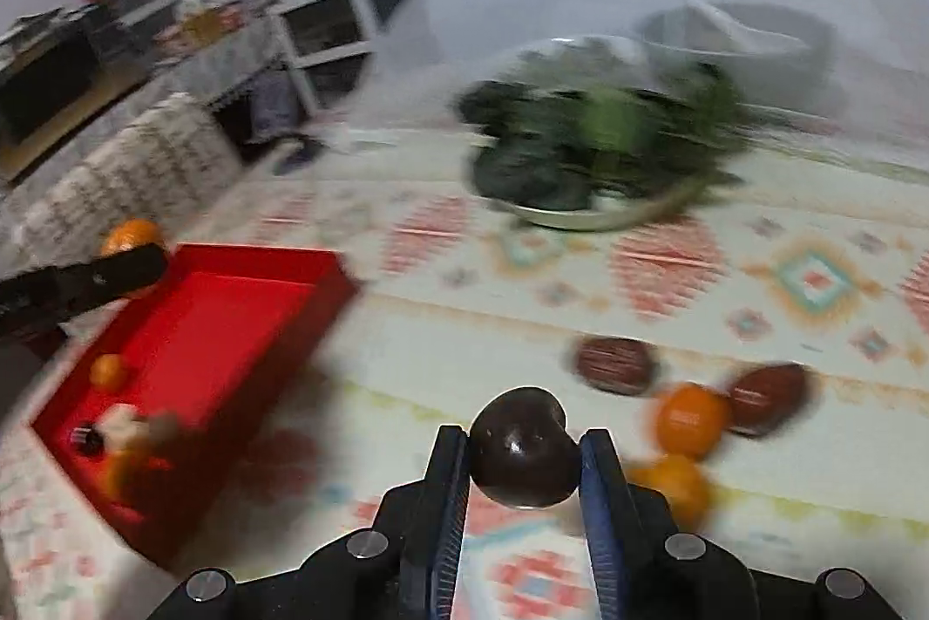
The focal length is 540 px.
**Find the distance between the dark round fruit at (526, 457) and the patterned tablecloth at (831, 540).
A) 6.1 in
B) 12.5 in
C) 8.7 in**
A

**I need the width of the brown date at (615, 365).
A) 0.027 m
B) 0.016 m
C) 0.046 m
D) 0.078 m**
A

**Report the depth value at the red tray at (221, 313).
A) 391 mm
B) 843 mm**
A

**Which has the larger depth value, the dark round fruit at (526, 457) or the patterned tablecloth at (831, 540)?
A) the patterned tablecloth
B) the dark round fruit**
A

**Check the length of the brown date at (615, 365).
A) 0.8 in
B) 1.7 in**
B

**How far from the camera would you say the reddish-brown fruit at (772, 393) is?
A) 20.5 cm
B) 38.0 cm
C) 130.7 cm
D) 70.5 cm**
A

